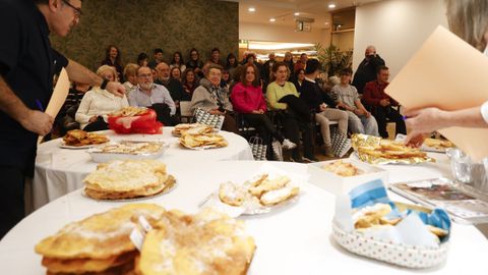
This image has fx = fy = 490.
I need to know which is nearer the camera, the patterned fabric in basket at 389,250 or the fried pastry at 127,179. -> the patterned fabric in basket
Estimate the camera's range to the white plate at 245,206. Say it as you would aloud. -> one hundred thirty-nine centimetres
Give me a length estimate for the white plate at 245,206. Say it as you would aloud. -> twenty-eight centimetres
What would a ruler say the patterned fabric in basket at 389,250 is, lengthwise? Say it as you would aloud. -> twenty-six centimetres
